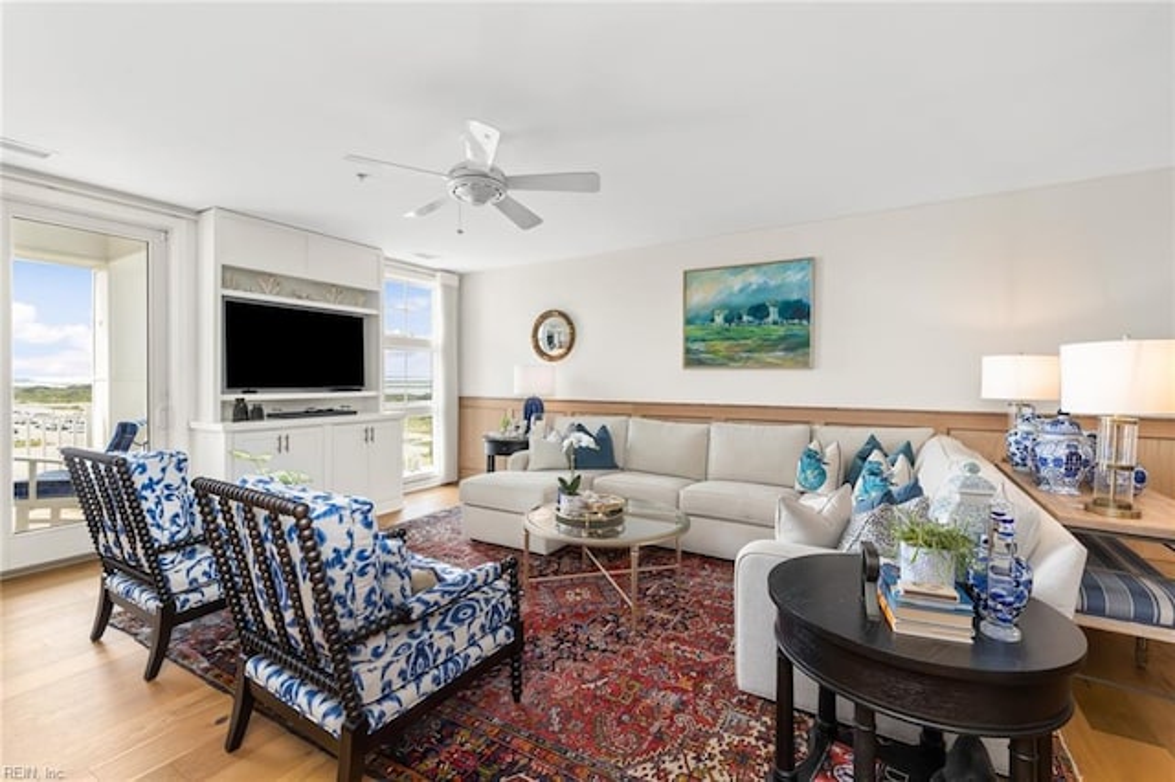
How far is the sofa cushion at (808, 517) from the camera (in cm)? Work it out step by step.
Edges: (774, 517), (850, 517)
Physical size: about 29.2 cm
Apparent size = 850 - 774 = 76 px
Focal length: about 530 px
Distance = focal length * physical size / apparent size = 530 * 29.2 / 76 = 203.6 cm
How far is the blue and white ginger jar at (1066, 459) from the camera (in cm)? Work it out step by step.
Edges: (1062, 413), (1062, 494)
Physical size: about 38.0 cm
Apparent size = 494 - 413 = 81 px
Distance = focal length * physical size / apparent size = 530 * 38.0 / 81 = 248.6 cm
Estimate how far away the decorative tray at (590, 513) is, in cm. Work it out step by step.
Edges: (555, 507), (624, 515)
Physical size: about 38.5 cm
Apparent size = sqrt((624 - 555)^2 + (515 - 507)^2) = 69 px
Distance = focal length * physical size / apparent size = 530 * 38.5 / 69 = 295.7 cm
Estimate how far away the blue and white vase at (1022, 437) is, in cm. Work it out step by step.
Edges: (1027, 403), (1015, 469)
Physical size: about 37.6 cm
Apparent size = sqrt((1027 - 1015)^2 + (469 - 403)^2) = 67 px
Distance = focal length * physical size / apparent size = 530 * 37.6 / 67 = 297.4 cm
